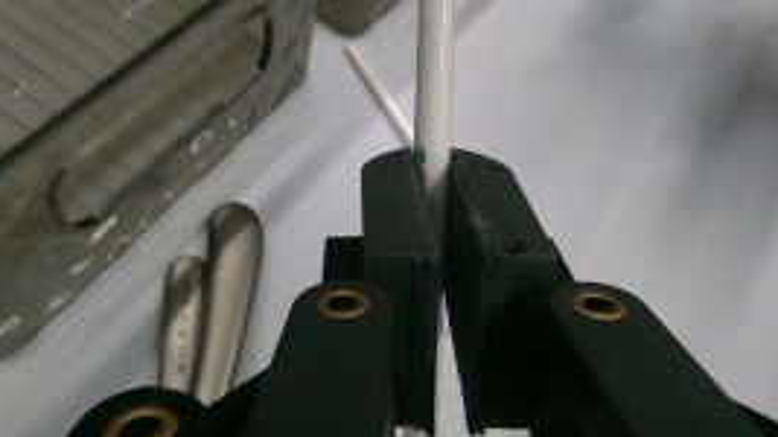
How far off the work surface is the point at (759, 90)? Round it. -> The point at (759, 90) is 0 inches above the work surface.
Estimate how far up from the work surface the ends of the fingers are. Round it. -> The fingertips are 4 inches off the work surface.
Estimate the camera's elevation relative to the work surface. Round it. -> The lens's height over the work surface is 8 inches.
